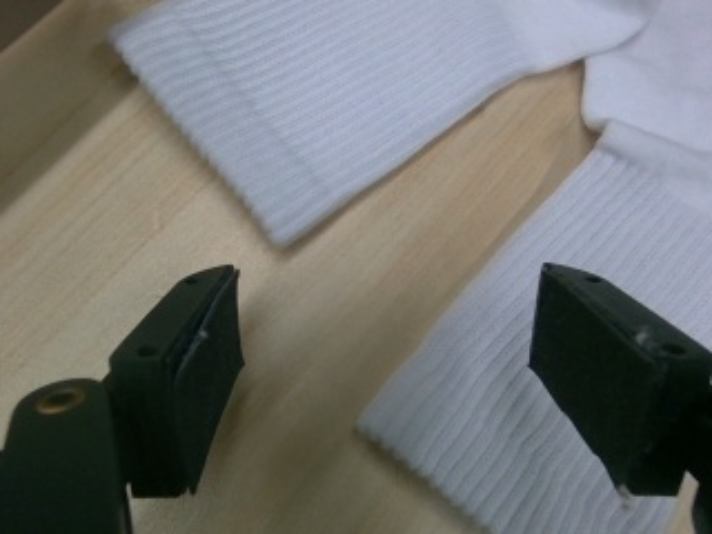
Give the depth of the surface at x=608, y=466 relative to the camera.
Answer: In this image, the depth of the surface at x=608, y=466 is roughly 77 mm.
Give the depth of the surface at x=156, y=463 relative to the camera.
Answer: In this image, the depth of the surface at x=156, y=463 is roughly 66 mm.
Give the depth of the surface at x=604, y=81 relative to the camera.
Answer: In this image, the depth of the surface at x=604, y=81 is roughly 152 mm.
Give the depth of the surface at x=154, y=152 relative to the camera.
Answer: In this image, the depth of the surface at x=154, y=152 is roughly 124 mm.
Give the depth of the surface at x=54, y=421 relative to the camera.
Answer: In this image, the depth of the surface at x=54, y=421 is roughly 59 mm.
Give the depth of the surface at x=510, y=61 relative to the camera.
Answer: In this image, the depth of the surface at x=510, y=61 is roughly 148 mm.
